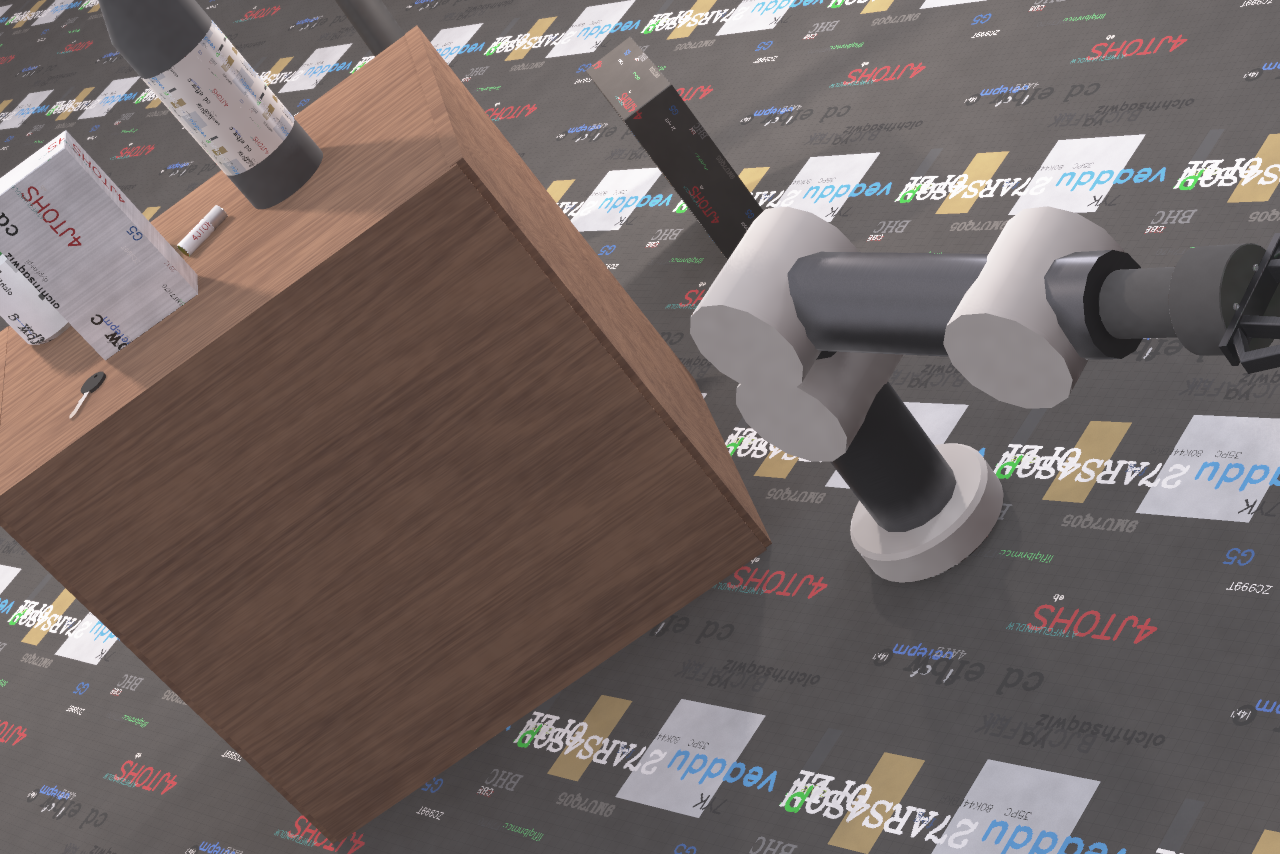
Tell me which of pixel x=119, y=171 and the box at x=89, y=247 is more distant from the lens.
pixel x=119, y=171
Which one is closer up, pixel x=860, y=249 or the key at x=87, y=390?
key at x=87, y=390
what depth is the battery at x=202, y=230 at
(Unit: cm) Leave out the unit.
203
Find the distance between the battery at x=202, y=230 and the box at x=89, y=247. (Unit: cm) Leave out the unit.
13
